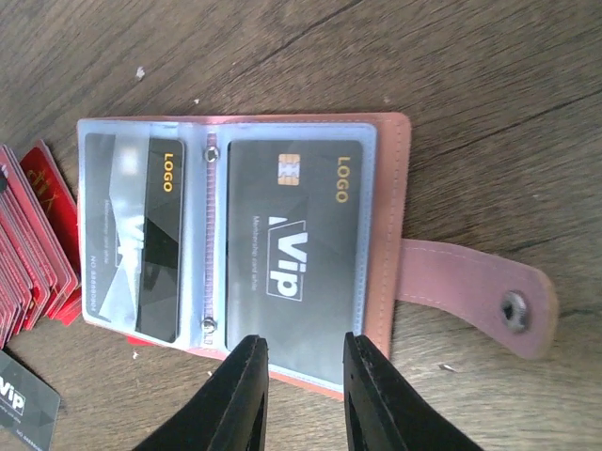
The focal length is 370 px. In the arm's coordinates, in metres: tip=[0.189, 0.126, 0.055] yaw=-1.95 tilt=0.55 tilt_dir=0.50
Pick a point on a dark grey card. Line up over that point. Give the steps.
Dark grey card: at (30, 403)
Going straight down, the gripper lands at: (348, 316)
Error right in the image ≈ -0.213 m
Error up in the image ≈ -0.093 m
Image right, in the arm's axes = (cos(yaw), sin(yaw)) = (cos(-1.95), sin(-1.95)) = (-0.370, -0.929)
Image up, in the arm's axes = (-sin(yaw), cos(yaw)) = (0.929, -0.370)
Move = error right · image right + error up · image up = -0.213 · (-0.370, -0.929) + (-0.093) · (0.929, -0.370) = (-0.008, 0.232) m
Target = tip + move = (0.189, 0.126) + (-0.008, 0.232) = (0.181, 0.358) m
Length of the move = √((-0.008)² + 0.232²) = 0.232 m
Lined up to begin with (within 0.02 m)? 0.232 ≥ 0.02, so no
